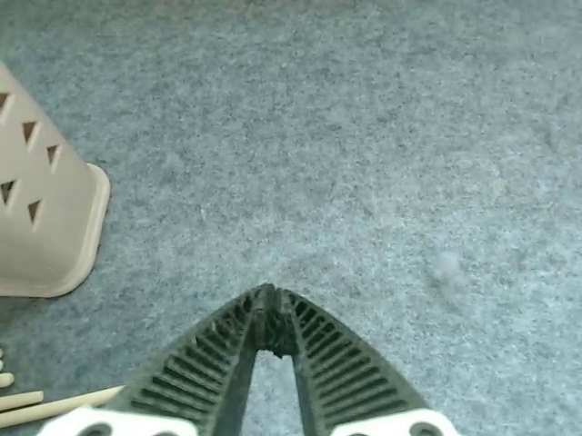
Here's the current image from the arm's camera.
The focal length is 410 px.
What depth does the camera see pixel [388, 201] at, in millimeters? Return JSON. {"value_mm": 213}
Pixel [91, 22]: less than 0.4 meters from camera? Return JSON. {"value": true}
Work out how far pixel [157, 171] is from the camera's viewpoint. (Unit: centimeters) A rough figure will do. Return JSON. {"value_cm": 22}
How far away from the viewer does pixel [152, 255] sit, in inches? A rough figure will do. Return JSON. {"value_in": 8}
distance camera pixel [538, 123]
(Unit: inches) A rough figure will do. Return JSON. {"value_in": 9}
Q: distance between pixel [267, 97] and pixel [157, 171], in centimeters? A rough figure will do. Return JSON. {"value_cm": 8}
